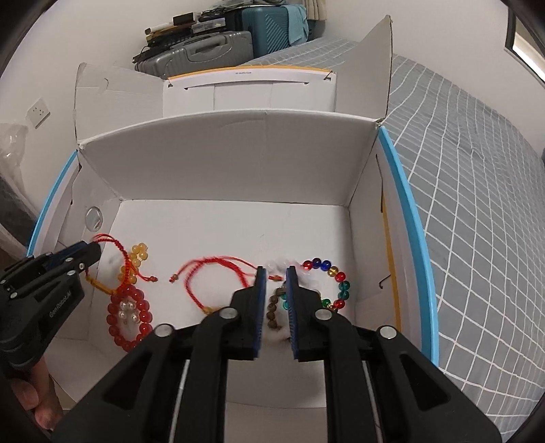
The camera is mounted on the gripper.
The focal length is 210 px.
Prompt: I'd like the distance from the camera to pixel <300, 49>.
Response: Roughly 67.6 cm

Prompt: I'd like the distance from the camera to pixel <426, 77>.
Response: Roughly 57.6 cm

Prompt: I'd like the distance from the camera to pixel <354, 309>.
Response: Roughly 18.1 cm

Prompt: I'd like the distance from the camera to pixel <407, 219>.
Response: Roughly 10.6 cm

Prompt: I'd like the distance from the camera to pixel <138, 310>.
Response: Roughly 17.3 cm

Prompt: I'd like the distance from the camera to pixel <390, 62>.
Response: Roughly 12.0 cm

